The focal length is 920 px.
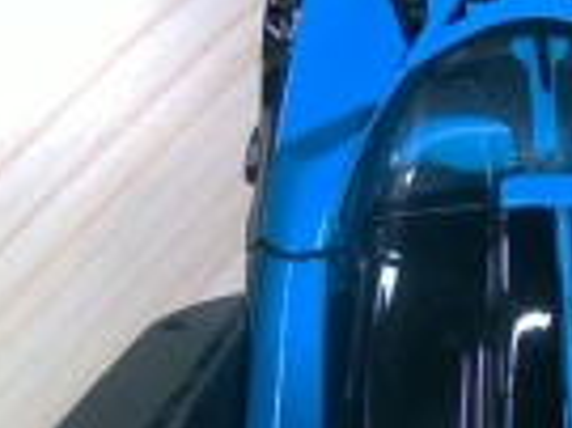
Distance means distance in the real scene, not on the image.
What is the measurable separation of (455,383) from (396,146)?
0.027 metres

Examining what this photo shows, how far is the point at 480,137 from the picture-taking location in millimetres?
89

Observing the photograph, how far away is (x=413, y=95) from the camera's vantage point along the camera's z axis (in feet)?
0.310

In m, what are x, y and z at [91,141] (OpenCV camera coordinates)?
(-0.039, -0.015, 0.205)

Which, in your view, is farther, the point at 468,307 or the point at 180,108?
the point at 180,108

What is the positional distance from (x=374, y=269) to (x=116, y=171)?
127mm

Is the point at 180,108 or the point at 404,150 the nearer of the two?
the point at 404,150

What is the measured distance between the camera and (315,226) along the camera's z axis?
0.089 metres

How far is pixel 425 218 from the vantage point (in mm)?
83

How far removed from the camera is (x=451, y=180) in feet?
0.282

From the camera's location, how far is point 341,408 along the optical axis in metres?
0.079

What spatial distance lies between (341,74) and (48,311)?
0.355 ft

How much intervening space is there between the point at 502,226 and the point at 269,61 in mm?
35

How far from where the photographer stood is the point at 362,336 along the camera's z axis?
0.079 metres

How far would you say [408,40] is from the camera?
0.101 metres

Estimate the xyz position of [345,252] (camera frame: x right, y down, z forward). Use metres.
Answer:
(0.006, 0.004, 0.087)

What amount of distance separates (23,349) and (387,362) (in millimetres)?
123

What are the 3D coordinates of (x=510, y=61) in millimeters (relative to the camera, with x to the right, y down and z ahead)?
(23, -16, 95)

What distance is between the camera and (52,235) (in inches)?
7.72
